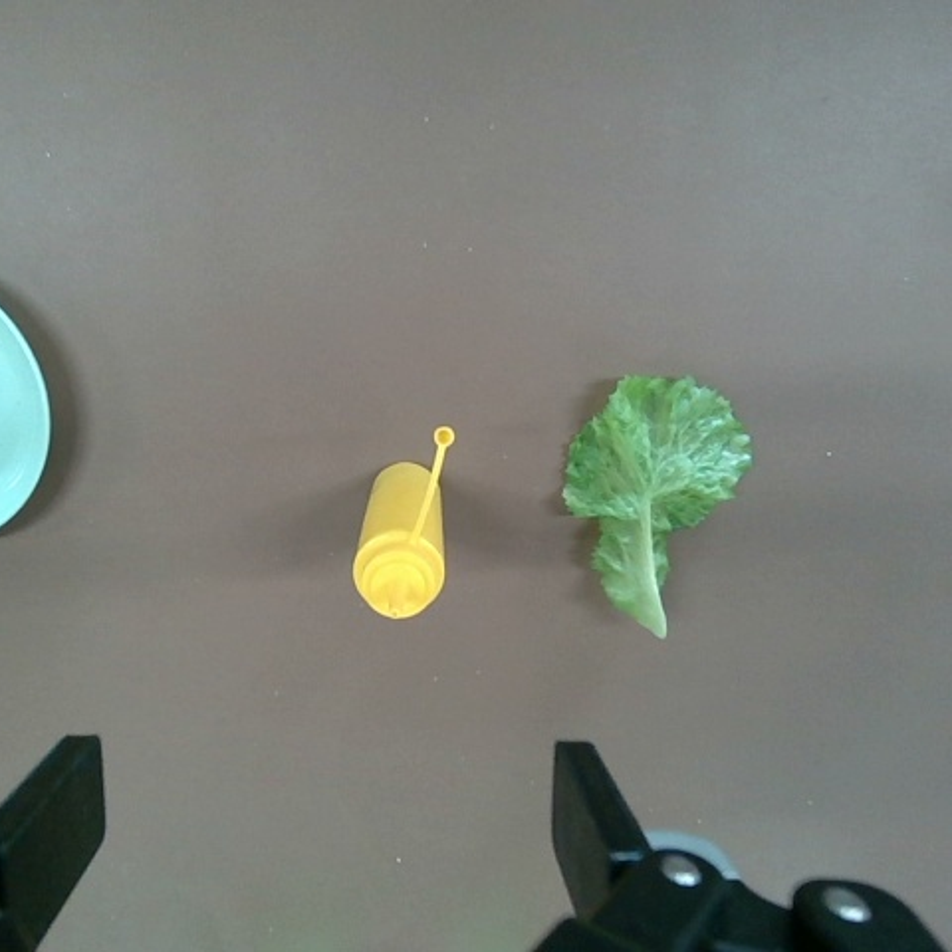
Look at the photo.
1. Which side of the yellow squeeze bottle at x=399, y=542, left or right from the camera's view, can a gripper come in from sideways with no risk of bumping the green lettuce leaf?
left
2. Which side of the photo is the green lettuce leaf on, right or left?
right
